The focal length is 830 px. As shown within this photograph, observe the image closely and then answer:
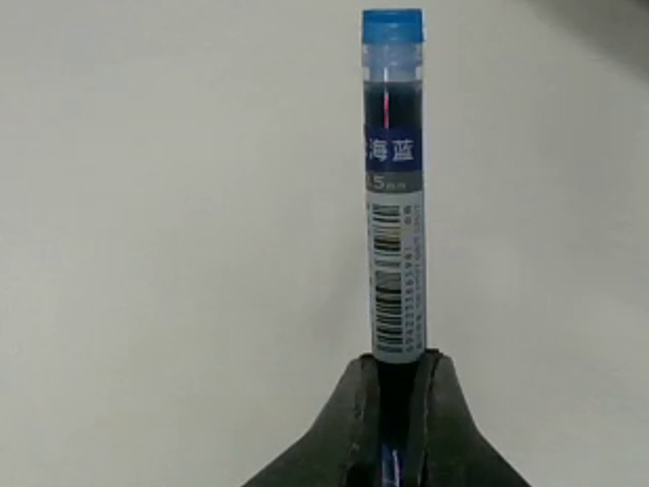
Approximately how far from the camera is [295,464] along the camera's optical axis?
0.10m

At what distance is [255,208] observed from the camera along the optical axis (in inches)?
11.28

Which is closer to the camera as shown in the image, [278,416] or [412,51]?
[412,51]

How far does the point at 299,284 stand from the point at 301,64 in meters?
0.07

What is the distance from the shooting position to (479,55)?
0.26 m

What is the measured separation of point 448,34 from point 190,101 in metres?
0.09

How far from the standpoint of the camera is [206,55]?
294mm

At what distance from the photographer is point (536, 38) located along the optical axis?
0.819 feet

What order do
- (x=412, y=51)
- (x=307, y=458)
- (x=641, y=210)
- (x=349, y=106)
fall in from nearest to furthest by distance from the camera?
(x=307, y=458), (x=412, y=51), (x=641, y=210), (x=349, y=106)

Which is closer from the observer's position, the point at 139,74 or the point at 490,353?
the point at 490,353

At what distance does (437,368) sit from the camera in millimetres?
133

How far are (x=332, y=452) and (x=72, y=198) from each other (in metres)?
0.24

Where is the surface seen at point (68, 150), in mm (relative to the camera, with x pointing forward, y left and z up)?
(316, 91, 34)

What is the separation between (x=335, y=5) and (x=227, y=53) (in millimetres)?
41

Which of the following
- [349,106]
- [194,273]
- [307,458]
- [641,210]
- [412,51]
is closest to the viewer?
[307,458]

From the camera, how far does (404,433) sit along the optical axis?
103 mm

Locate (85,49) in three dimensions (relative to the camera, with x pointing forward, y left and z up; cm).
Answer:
(31.4, 8.5, 7.0)

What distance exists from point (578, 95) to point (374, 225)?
14.2 cm

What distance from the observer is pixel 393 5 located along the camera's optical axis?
267mm

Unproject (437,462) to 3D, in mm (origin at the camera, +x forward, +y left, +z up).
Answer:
(92, -13, -25)

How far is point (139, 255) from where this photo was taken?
304 millimetres

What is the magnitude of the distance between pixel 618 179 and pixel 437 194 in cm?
5.6
